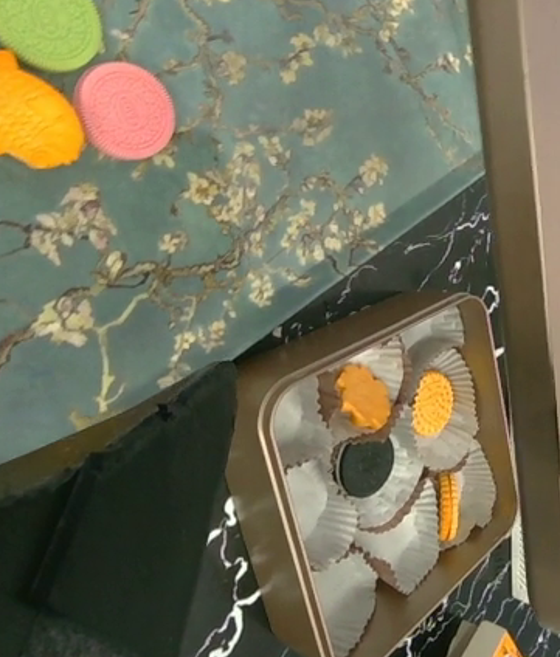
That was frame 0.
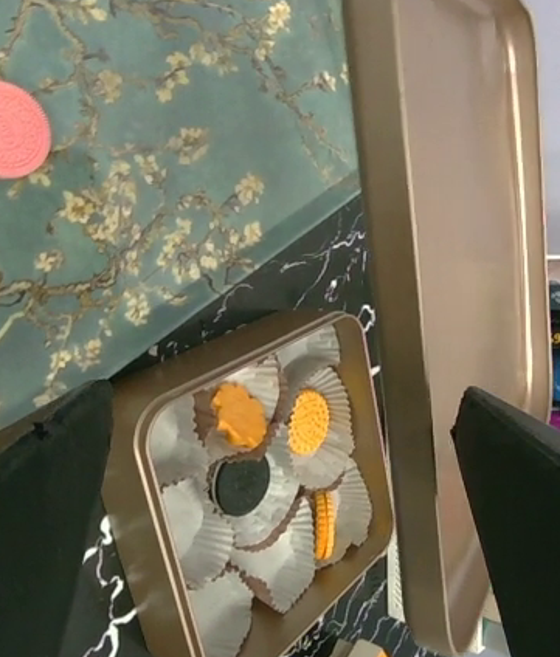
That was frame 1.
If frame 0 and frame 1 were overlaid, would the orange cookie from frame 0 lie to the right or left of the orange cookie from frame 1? right
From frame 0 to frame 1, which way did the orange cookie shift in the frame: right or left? left
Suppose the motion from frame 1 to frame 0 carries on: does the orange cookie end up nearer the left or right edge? right
